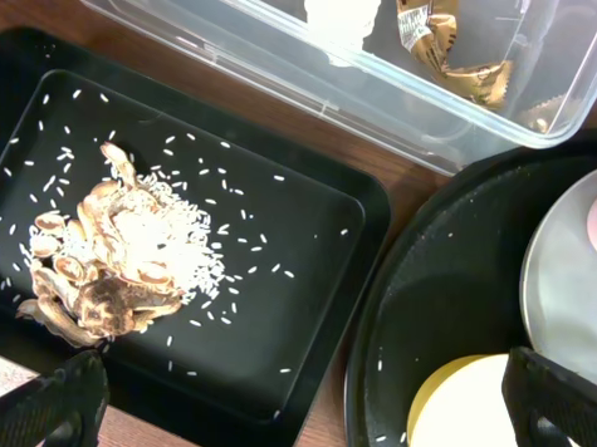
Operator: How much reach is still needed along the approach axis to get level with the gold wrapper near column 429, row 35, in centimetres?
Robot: Around 22.3cm
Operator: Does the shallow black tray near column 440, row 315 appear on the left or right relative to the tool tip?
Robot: Right
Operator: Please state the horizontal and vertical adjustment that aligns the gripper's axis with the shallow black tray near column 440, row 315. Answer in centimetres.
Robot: 9.3cm to the right; 10.9cm down
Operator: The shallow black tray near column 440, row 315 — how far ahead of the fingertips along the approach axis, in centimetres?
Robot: Around 15.8cm
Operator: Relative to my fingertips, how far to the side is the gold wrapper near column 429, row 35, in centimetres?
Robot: 7.9cm to the right
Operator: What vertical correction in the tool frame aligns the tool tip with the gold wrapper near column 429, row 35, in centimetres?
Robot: 6.8cm up
